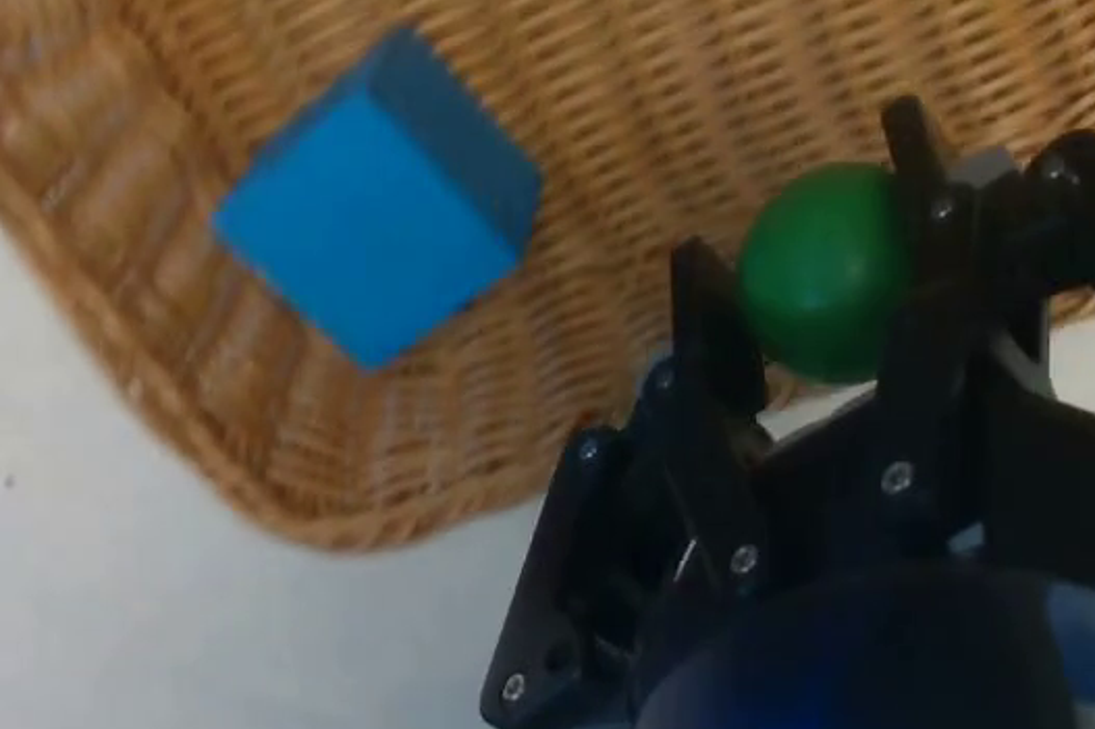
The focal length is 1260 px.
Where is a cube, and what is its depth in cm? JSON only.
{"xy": [379, 194], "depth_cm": 27.7}
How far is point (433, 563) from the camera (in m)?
0.414
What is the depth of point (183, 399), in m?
0.314
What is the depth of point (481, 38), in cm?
31.2
